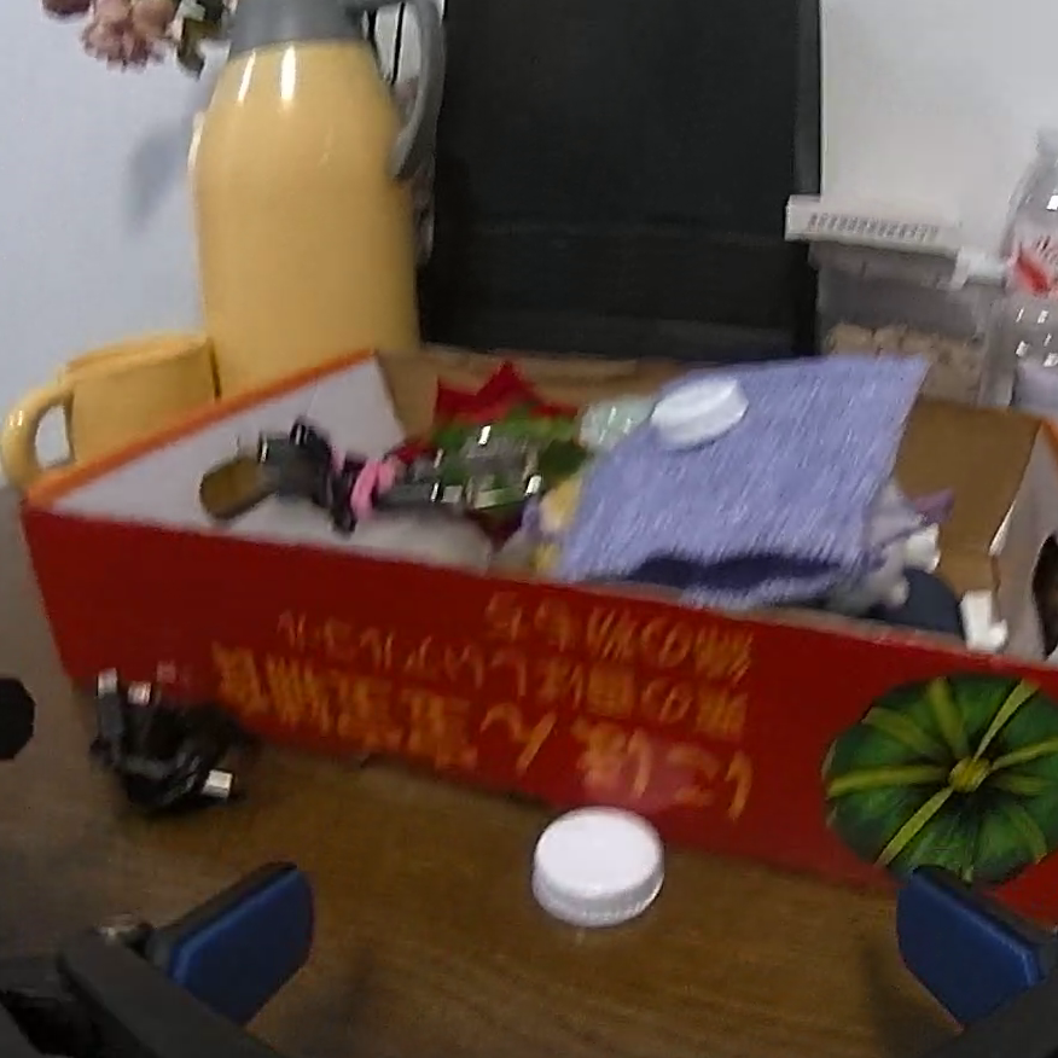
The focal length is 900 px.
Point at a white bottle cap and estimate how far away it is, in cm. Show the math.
Location: (599, 865)
Endpoints: (530, 868), (664, 868)
Size in pixels = 664 - 530 = 134 px
Physical size ≈ 3.1 cm
Depth = focal length · physical size / size in pixels = 900 · 3.1 / 134 = 20.8 cm
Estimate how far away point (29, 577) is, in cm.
36.6
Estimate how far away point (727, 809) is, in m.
0.206
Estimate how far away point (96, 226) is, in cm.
79.3
